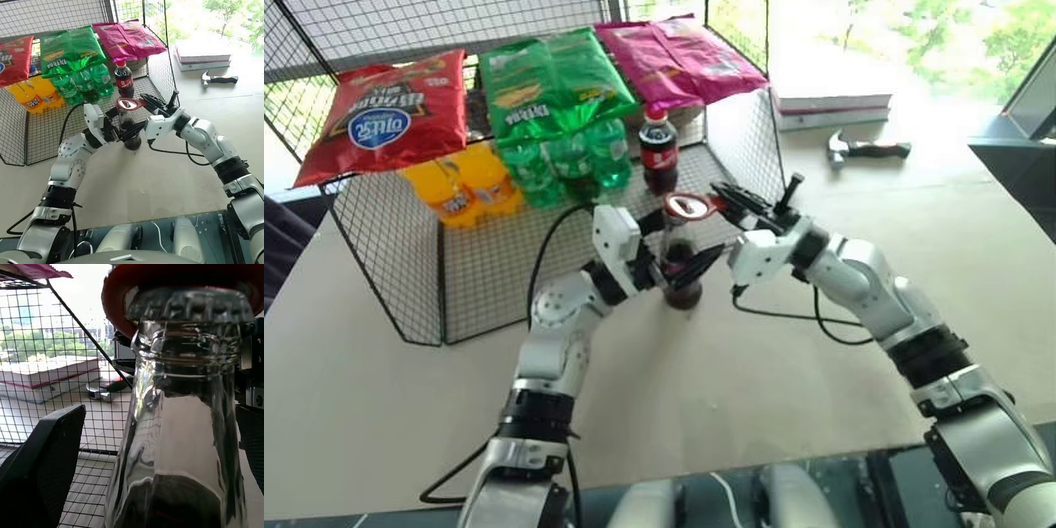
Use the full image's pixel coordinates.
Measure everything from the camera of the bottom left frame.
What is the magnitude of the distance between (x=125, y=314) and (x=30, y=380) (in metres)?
0.427

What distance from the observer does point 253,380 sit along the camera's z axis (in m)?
0.144

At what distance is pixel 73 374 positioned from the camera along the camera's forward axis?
54.6cm

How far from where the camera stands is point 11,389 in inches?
19.23

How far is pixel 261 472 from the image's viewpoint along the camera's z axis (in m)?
0.074

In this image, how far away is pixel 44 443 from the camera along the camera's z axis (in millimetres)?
64

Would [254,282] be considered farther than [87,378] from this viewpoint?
No

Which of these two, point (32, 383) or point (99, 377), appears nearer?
point (32, 383)

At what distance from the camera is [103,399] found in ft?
1.546

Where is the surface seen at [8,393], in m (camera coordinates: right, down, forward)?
(-0.276, -0.007, 0.495)

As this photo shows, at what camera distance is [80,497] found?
0.218 m

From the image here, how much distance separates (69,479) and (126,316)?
5.9 centimetres

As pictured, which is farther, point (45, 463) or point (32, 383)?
point (32, 383)

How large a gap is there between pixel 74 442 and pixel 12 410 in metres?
0.409

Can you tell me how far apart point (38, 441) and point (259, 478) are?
76mm

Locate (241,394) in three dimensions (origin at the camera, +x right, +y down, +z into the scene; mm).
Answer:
(79, -1, 154)

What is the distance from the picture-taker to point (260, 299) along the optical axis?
0.064 meters
